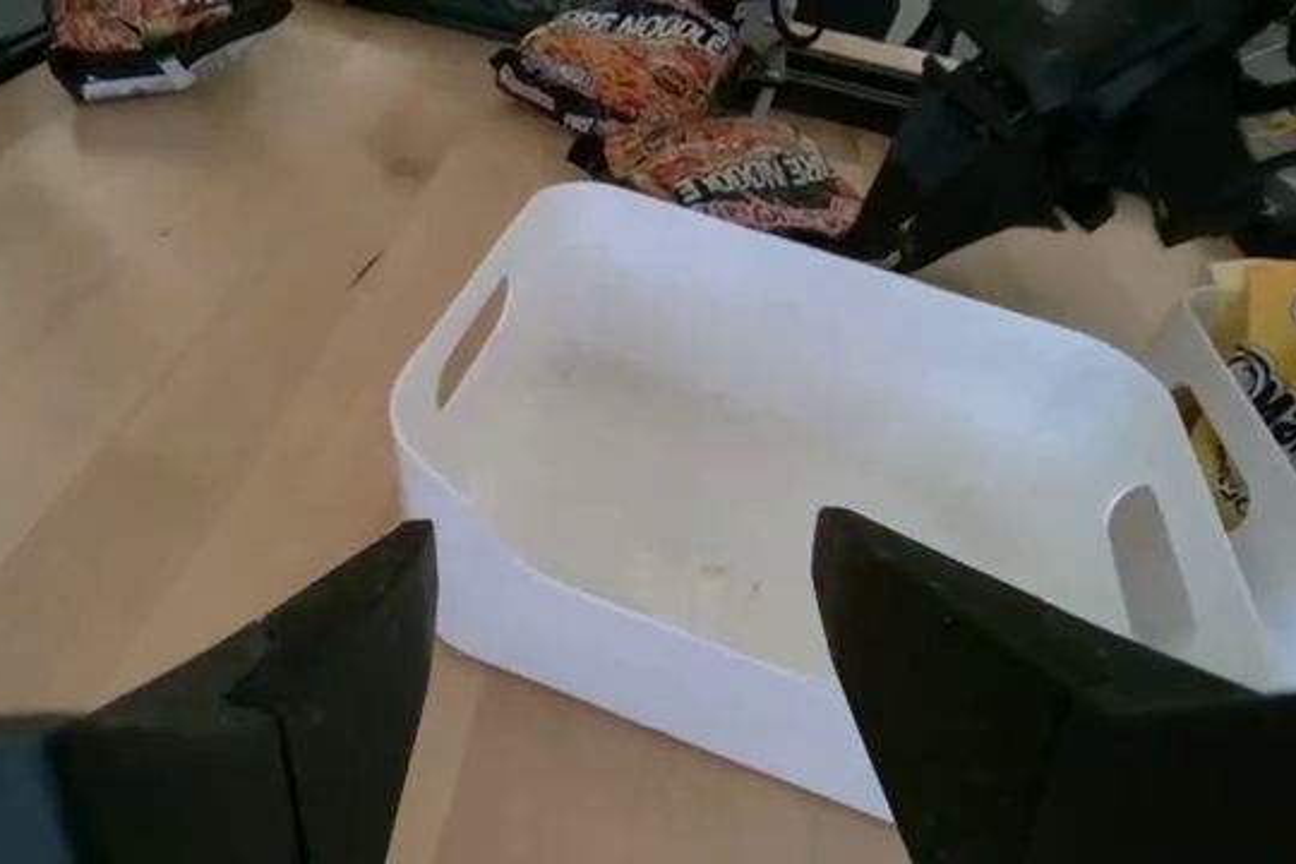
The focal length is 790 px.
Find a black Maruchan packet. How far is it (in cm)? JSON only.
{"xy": [135, 46], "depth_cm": 38.3}
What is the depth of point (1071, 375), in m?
0.238
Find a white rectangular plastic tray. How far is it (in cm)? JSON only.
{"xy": [726, 382], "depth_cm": 30.2}
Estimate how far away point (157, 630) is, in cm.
20.9
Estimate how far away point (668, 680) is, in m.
0.191
